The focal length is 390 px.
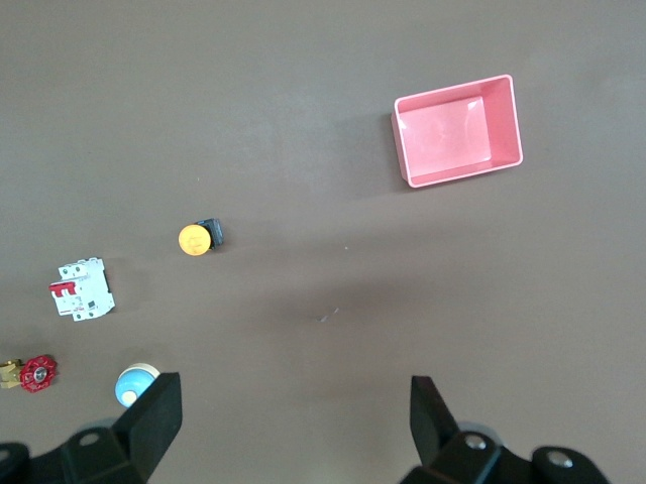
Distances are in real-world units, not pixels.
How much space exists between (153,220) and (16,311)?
0.251m

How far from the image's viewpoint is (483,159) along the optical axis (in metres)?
0.544

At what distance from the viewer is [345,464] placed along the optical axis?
2.036ft

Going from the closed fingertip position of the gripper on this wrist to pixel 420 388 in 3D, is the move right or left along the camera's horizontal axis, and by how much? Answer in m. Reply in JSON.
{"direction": "right", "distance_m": 0.044}

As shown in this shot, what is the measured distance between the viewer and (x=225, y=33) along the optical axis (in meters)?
0.515

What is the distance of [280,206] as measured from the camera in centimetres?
55.3

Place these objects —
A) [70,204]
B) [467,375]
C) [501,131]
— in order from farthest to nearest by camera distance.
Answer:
[467,375]
[70,204]
[501,131]

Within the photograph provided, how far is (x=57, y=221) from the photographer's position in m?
0.550

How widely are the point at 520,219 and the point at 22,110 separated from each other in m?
0.708

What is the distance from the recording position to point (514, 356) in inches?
23.42

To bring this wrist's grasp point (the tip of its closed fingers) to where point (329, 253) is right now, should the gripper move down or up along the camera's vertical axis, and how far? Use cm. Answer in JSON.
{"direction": "up", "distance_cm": 4.5}

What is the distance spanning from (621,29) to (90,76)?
2.349 feet

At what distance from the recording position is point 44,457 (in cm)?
10.5

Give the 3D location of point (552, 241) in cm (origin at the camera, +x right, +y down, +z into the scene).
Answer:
(33.2, -0.3, 56.7)

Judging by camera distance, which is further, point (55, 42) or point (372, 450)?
point (372, 450)

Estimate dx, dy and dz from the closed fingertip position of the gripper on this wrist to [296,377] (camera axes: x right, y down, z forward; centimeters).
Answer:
(-3.4, 14.5, 43.1)

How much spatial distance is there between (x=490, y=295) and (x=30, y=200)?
67.5 centimetres

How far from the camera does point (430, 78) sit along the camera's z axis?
528 mm

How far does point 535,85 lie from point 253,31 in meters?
0.389

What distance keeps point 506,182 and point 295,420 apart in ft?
1.568

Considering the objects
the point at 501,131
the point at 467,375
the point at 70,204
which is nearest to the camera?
the point at 501,131

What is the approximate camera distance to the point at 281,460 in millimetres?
618

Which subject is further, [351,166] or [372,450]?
[372,450]

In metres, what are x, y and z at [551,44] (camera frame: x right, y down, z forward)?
(0.306, -0.269, 0.523)

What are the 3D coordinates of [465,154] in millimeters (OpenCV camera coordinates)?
(196, -124, 543)

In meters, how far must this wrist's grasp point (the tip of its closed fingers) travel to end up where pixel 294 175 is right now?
0.414
